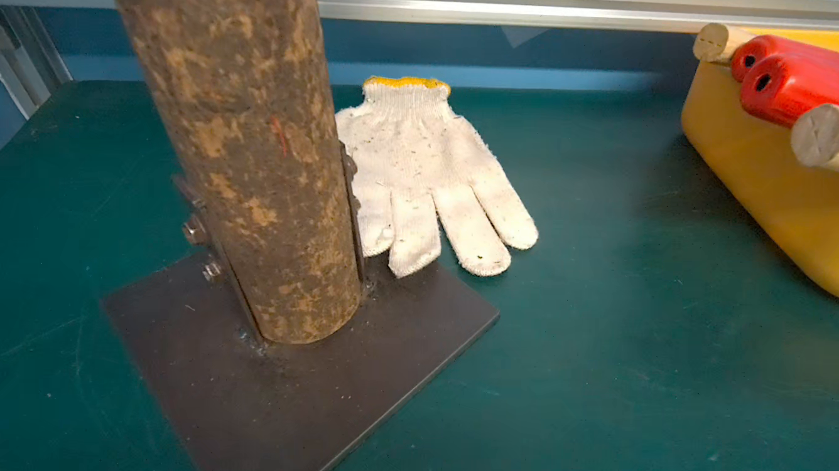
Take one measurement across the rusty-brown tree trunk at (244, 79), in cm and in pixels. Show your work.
True size ≈ 4.7 cm
Edge pixels: (159, 110), (323, 52)
Size in the image = √((323 − 159)² + (110 − 52)²) = 174 px
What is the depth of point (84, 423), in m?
0.167
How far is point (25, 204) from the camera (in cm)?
24.6
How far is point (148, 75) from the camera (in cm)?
11.3
